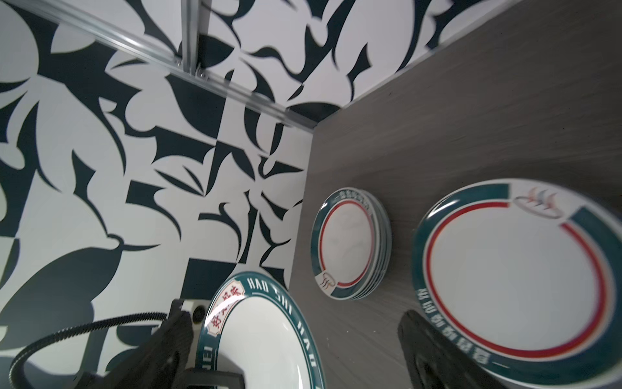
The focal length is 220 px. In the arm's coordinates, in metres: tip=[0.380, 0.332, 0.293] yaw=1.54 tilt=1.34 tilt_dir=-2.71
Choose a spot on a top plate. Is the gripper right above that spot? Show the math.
Top plate: at (517, 250)
Spot straight below the gripper: (537, 334)
Gap right in the picture ≈ 0.017 m, after correcting for the viewing angle (in raw pixels, the point is left of the landing spot)
Gap up in the picture ≈ 0.066 m
Picture right, in the arm's axes = (cos(yaw), sin(yaw)) = (cos(1.54), sin(1.54)) = (0.031, 1.000)
Picture up, in the arm's axes = (-sin(yaw), cos(yaw)) = (-1.000, 0.031)
Move = gap right × picture right + gap up × picture up = 0.017 × (0.031, 1.000) + 0.066 × (-1.000, 0.031) = (-0.065, 0.019) m
New position = tip + move = (0.380, 0.332) + (-0.065, 0.019) = (0.315, 0.351) m
Length of the move = √((-0.065)² + 0.019²) = 0.068 m
Lined up (within 0.02 m)? 0.068 ≥ 0.02, so no
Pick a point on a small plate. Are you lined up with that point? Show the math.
Small plate: at (256, 341)
Spot straight below the gripper: (537, 334)
Gap right in the picture ≈ -0.149 m
Gap up in the picture ≈ -0.001 m
Picture right, in the arm's axes = (cos(yaw), sin(yaw)) = (cos(1.54), sin(1.54)) = (0.031, 1.000)
Picture up, in the arm's axes = (-sin(yaw), cos(yaw)) = (-1.000, 0.031)
Move = gap right × picture right + gap up × picture up = -0.149 × (0.031, 1.000) + (-0.001) × (-1.000, 0.031) = (-0.004, -0.149) m
New position = tip + move = (0.380, 0.332) + (-0.004, -0.149) = (0.376, 0.183) m
Length of the move = √((-0.004)² + (-0.149)²) = 0.149 m
Lined up (within 0.02 m)? 0.149 ≥ 0.02, so no
